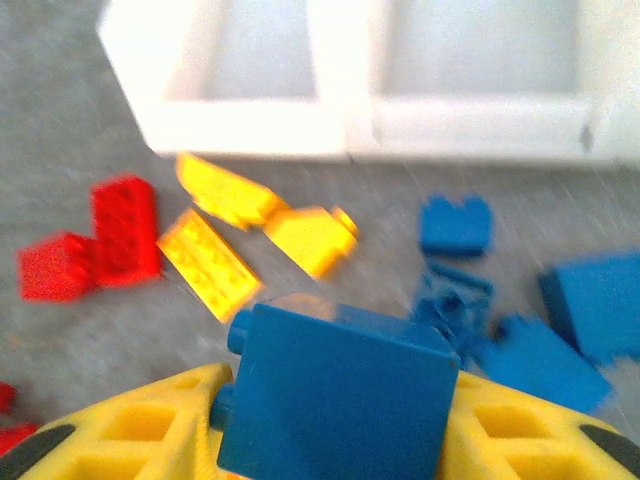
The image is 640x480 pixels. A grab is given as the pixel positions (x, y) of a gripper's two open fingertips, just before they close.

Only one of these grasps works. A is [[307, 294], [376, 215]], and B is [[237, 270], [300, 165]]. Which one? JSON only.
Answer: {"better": "A", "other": "slips"}

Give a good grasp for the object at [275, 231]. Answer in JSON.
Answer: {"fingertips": [[289, 277], [348, 196]]}

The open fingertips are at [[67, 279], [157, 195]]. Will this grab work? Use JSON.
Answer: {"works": false, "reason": "finger_hits_object"}

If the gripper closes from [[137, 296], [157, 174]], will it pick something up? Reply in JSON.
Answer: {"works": true}

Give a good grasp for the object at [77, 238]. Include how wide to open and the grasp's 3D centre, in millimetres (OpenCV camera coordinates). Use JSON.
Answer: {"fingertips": [[135, 303], [152, 168]], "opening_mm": 88, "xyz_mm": [-115, -2, 249]}

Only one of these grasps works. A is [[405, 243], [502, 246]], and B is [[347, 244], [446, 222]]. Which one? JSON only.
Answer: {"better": "A", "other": "finger_hits_object"}

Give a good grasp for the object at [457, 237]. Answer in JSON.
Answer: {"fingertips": [[400, 227], [510, 237]]}

